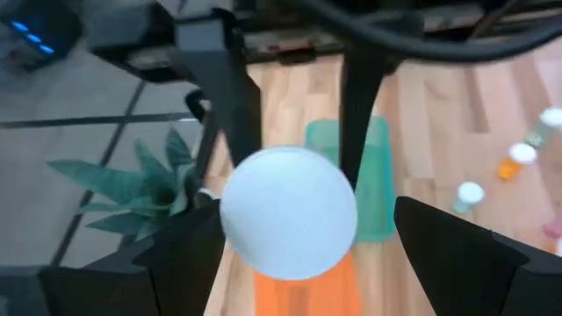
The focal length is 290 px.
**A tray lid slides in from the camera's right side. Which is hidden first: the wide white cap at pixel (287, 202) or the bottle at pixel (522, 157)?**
the bottle

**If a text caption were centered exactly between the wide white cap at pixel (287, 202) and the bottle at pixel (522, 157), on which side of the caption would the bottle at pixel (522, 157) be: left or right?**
right

